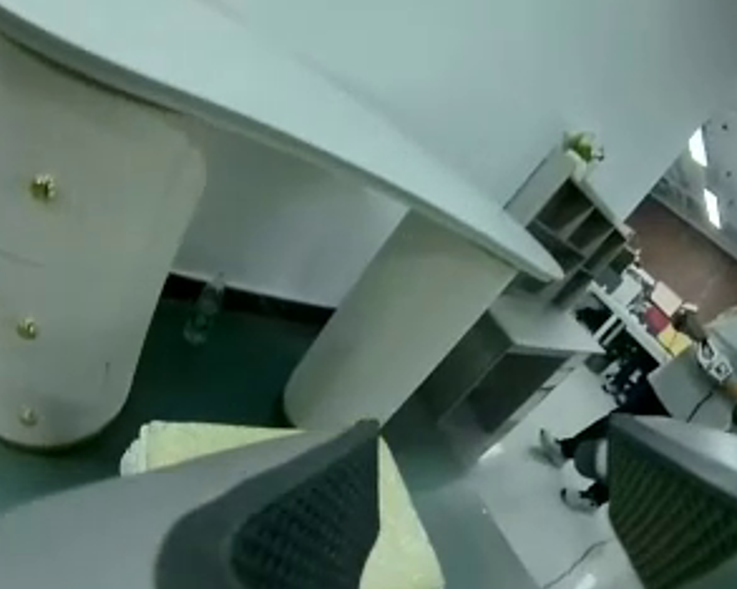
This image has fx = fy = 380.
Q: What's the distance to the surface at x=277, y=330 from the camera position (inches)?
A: Looks like 51.8 in.
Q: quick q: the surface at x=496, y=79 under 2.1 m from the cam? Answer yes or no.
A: Yes
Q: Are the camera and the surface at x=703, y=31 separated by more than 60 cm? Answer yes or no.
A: Yes
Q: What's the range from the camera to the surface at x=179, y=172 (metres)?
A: Roughly 0.467 m from the viewpoint.
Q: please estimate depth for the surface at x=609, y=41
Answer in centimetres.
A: Its depth is about 94.8 cm.
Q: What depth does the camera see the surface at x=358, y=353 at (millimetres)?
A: Roughly 913 mm.
